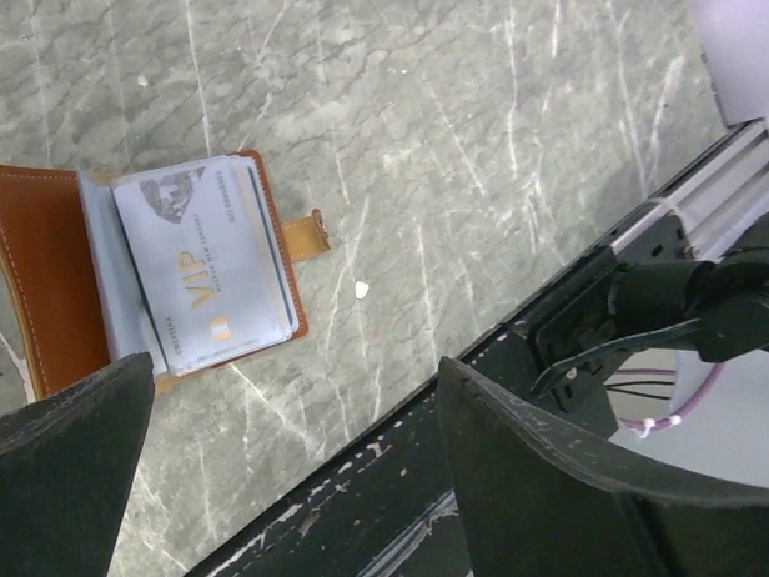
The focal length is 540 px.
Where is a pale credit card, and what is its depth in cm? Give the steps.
Pixel: (197, 250)
Opposite edges: (174, 167), (234, 358)
Apparent size = √((234 - 174)² + (358 - 167)²) = 200 px
Real size ≈ 9.4 cm
Distance = focal length · real size / apparent size = 540 · 9.4 / 200 = 25.4 cm
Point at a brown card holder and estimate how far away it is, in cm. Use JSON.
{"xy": [28, 196], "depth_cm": 19.4}
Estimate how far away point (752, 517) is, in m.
0.044
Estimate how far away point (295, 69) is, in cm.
30.3
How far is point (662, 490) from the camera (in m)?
0.061
